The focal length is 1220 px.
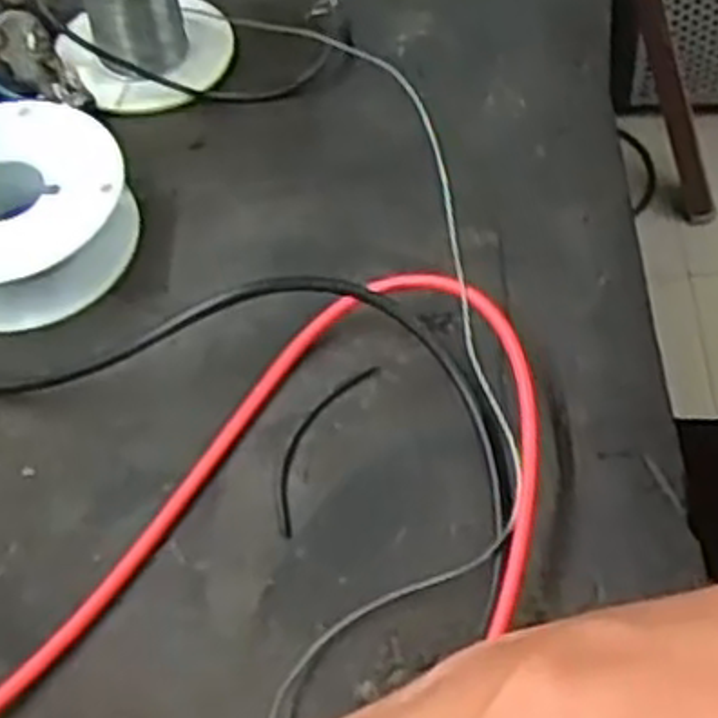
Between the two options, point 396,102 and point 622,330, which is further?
point 396,102

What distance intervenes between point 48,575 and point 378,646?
2.97 inches

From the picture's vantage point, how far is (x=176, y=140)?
1.152 feet

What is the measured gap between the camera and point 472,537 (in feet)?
0.905

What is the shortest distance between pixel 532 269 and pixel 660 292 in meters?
1.012

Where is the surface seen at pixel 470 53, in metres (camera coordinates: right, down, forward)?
(0.034, -0.094, 0.372)

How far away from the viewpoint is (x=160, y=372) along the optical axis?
30.8 centimetres

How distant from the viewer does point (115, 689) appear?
0.264 meters

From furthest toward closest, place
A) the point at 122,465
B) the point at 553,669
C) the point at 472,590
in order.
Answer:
the point at 122,465 > the point at 472,590 > the point at 553,669

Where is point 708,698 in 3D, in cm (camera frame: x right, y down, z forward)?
(4.8, 4.7, 17.1)

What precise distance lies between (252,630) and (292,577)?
1.4 centimetres

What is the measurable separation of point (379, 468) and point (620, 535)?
5.7cm

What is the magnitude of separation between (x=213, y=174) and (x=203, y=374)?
0.068m

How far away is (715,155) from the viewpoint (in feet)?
4.436

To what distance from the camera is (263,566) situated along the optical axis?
0.276 m

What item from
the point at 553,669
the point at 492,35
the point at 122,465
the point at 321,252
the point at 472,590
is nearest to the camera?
the point at 553,669

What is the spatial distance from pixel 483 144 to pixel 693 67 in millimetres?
1064

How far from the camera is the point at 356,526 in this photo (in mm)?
281

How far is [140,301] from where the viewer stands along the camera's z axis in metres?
0.320

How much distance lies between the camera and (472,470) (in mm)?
286

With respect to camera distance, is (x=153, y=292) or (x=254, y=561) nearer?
(x=254, y=561)

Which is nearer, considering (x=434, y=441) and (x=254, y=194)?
(x=434, y=441)

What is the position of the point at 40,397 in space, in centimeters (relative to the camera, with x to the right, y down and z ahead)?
(-7.7, 0.9, 30.2)
